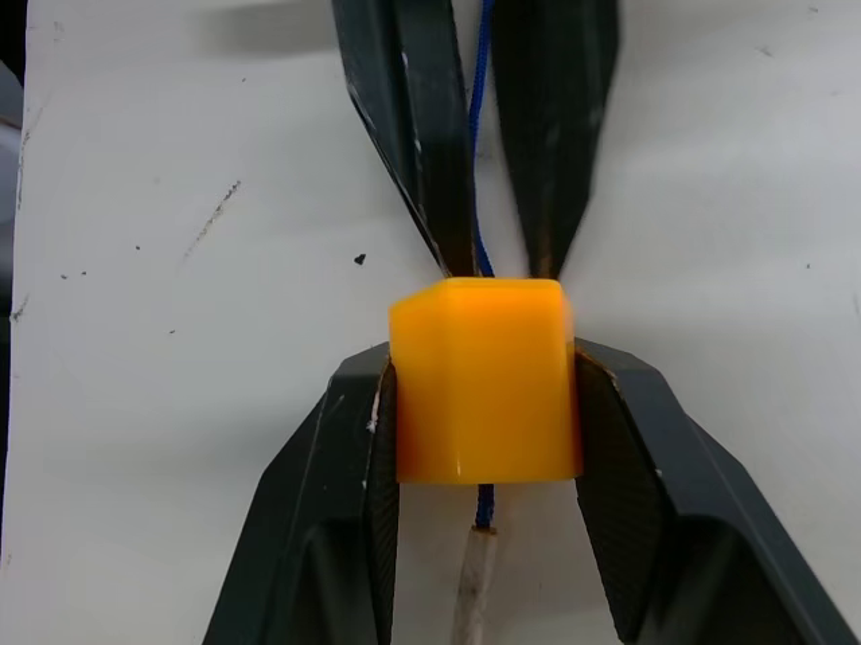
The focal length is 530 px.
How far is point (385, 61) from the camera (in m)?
0.084
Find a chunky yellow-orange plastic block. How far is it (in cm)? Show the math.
Location: (479, 343)
Endpoints: (479, 279), (487, 481)
Apparent size = sqrt((487 - 479)^2 + (481 - 279)^2) = 202 px
Actual size ≈ 2.9 cm
Distance = focal length * actual size / apparent size = 530 * 2.9 / 202 = 7.6 cm
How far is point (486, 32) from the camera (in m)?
0.114
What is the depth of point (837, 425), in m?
0.098
